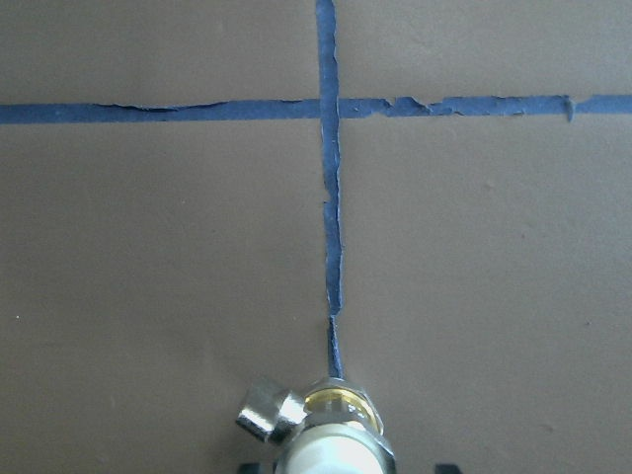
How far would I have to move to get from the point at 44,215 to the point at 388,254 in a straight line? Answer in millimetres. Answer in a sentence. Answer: A string stretched from the point at 44,215 to the point at 388,254 would measure 172 mm.
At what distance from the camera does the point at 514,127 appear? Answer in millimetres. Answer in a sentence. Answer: Looking through the camera, the point at 514,127 is about 239 mm away.
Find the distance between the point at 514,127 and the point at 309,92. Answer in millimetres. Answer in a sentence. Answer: In the real scene, the point at 514,127 and the point at 309,92 are separated by 108 mm, point to point.
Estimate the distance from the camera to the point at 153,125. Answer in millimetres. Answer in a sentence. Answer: The camera's distance to the point at 153,125 comes out to 230 mm.
